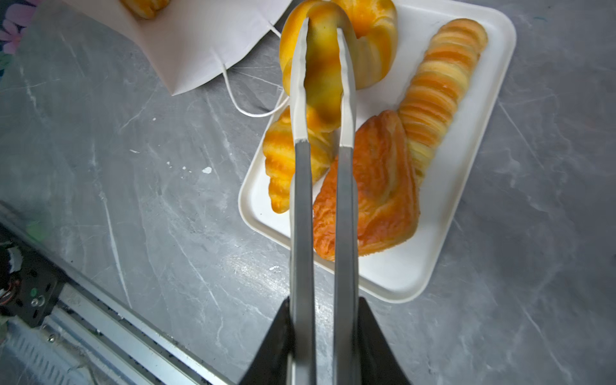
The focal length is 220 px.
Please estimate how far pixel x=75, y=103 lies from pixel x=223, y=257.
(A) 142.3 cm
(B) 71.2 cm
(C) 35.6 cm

C

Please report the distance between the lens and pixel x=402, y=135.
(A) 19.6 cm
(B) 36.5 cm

A

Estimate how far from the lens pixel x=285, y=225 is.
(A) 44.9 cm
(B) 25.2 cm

B

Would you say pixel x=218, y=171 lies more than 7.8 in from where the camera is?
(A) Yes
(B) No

A

